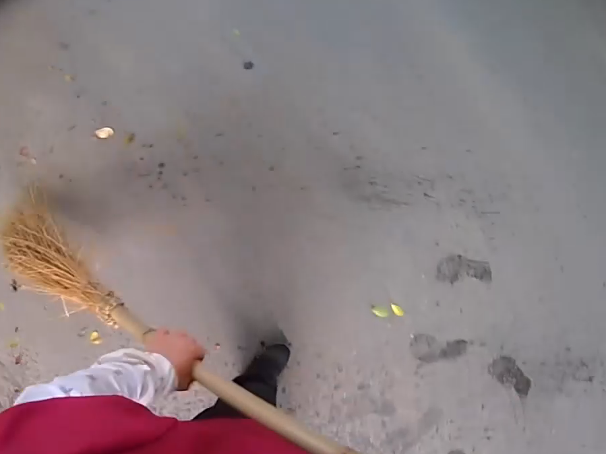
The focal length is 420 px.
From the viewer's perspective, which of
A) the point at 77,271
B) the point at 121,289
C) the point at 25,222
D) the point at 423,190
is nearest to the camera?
the point at 77,271

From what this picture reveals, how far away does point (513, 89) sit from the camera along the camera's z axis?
1440 millimetres

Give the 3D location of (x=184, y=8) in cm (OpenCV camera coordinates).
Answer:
(-44.2, -89.0, 144.7)

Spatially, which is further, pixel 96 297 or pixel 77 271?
pixel 77 271

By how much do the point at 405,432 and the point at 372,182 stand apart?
863 mm

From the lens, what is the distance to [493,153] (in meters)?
1.44

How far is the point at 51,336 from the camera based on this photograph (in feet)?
4.12

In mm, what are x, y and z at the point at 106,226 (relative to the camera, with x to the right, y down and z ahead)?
(-672, -14, 1321)

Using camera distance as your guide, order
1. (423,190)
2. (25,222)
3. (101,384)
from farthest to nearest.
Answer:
1. (423,190)
2. (25,222)
3. (101,384)

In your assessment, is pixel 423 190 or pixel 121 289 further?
pixel 423 190

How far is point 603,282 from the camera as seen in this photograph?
4.858ft

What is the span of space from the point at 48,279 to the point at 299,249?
77.7cm

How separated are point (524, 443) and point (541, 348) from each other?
368 millimetres

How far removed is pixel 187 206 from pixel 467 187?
39.13 inches

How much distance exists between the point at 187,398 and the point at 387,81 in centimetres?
131.1

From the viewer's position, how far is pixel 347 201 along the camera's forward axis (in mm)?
1402

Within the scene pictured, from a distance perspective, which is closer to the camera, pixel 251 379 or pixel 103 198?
pixel 251 379

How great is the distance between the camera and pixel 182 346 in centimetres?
58.0

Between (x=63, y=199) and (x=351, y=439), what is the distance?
131.7 centimetres

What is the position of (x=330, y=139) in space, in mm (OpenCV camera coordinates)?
(98, -305, 1430)

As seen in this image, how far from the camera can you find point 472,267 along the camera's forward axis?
138.7 centimetres

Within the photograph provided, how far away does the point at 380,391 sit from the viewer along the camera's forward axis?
1276mm

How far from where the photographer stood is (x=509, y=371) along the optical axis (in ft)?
4.31
